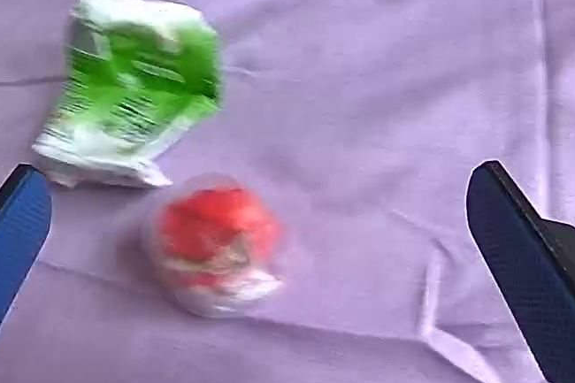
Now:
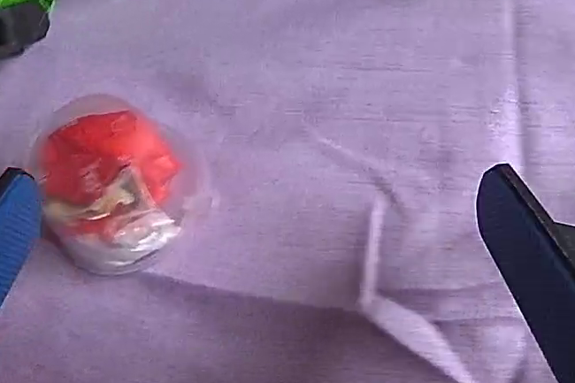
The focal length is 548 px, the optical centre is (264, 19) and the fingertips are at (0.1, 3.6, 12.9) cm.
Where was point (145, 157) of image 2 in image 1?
[252, 224]
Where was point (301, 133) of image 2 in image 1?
[376, 203]
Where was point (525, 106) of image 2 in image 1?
[553, 180]
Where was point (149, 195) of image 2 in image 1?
[255, 255]
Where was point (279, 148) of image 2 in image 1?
[358, 216]
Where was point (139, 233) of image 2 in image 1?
[245, 286]
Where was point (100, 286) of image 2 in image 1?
[209, 328]
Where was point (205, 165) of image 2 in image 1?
[298, 231]
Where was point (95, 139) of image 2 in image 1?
[210, 209]
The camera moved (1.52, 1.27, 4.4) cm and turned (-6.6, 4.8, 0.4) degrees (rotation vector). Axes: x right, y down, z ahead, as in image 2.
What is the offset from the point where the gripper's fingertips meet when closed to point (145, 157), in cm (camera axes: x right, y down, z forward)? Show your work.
Match in image 1: (252, 224)
Lens distortion: too large to triangulate
Estimated depth ≈ 15.5 cm
Right of the camera ≈ -3.5 cm
Down from the camera ≈ 4.0 cm
Offset = (right, down, depth) - fingertips = (-3.5, 4.0, 15.5) - (0.1, 3.6, 12.9) = (-3.6, 0.4, 2.6) cm
Would closing now pinch that exact spot? no
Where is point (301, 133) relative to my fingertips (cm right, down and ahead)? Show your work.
Match in image 1: (376, 203)
Lens distortion: too large to triangulate
Estimated depth ≈ 17.1 cm
Right of the camera = (x - centre x) * depth / focal length = (301 - 264) * 17.1 / 548 = 1.2 cm
Down from the camera = (y - centre y) * depth / focal length = (133 - 19) * 17.1 / 548 = 3.6 cm
Offset = (right, down, depth) - fingertips = (1.2, 3.6, 17.1) - (0.1, 3.6, 12.9) = (1.1, 0.0, 4.2) cm
Would closing now pinch that exact spot? no
